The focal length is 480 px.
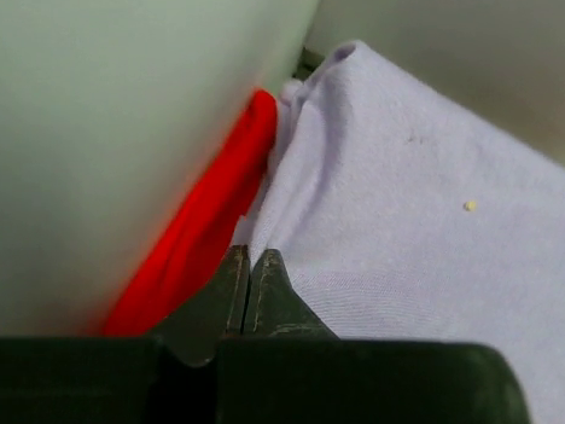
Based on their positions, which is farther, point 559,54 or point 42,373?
point 559,54

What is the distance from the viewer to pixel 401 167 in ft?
0.72

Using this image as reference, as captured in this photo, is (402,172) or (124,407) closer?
(124,407)

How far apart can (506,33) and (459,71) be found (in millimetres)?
34

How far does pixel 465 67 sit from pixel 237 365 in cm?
24.8

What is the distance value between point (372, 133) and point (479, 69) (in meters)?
0.08

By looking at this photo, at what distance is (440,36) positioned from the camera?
9.36 inches

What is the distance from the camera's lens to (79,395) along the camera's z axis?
0.106 feet

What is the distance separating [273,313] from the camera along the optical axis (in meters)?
0.09

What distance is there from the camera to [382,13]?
0.24m

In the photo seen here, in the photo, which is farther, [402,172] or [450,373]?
[402,172]

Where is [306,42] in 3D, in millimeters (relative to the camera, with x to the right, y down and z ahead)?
(14, -101, 283)

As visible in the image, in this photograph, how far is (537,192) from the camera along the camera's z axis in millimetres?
234

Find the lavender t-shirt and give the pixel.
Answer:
[440, 250]

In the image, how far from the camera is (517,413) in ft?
0.11

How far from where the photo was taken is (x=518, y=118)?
0.26 meters

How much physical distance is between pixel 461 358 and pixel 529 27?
8.79 inches

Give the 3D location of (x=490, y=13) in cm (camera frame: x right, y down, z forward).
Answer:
(9.5, -9.0, 21.5)
